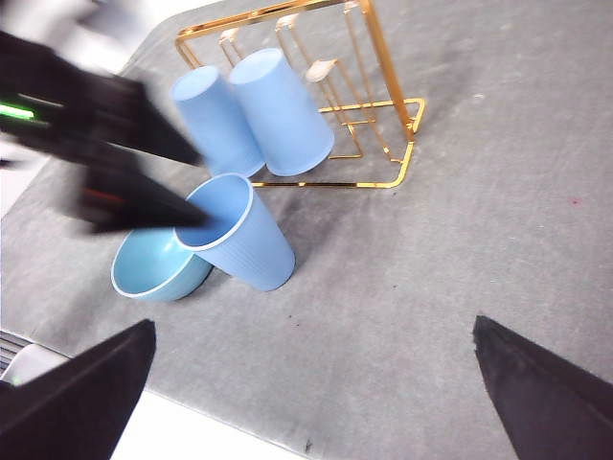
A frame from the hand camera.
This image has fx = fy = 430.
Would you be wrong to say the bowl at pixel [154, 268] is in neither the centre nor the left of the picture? yes
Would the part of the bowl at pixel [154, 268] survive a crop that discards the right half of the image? yes
